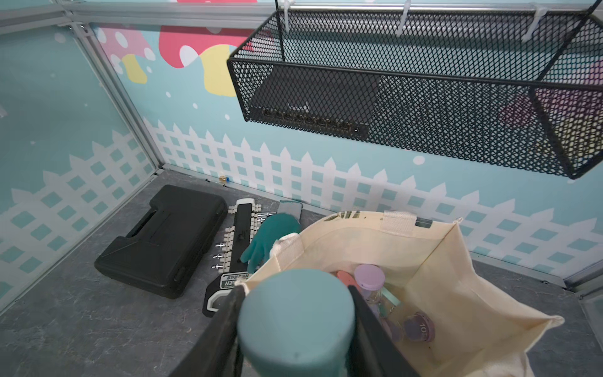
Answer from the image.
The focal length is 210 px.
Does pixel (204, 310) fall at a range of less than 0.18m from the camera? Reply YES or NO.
NO

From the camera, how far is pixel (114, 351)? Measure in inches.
approximately 15.3in

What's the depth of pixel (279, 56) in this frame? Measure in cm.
approximately 35.5cm

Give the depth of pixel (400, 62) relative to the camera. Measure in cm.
approximately 31.4cm

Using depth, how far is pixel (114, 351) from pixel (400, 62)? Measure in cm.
approximately 67.6cm

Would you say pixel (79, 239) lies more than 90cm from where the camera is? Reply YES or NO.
NO

